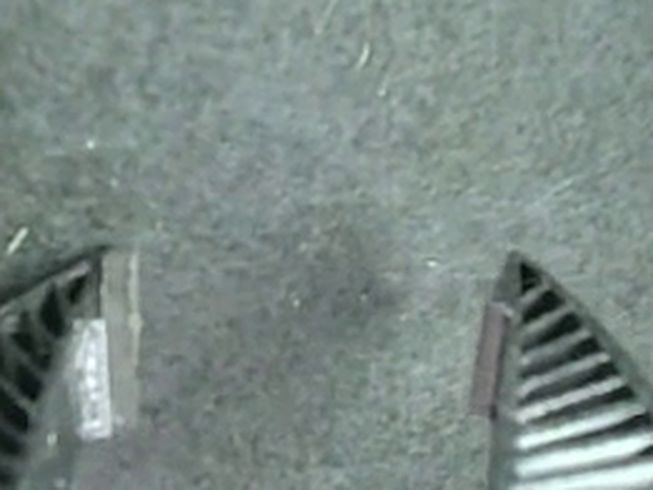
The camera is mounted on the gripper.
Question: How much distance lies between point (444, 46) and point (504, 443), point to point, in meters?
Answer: That's roughly 0.058 m.

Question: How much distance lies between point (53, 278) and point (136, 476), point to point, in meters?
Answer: That's roughly 0.034 m.

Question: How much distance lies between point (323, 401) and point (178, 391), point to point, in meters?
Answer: That's roughly 0.020 m.

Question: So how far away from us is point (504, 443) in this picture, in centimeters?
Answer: I'd estimate 10.2 cm.

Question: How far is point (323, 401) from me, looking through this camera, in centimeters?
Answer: Around 15.1 cm.

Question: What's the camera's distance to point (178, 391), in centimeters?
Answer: Its depth is about 14.1 cm.

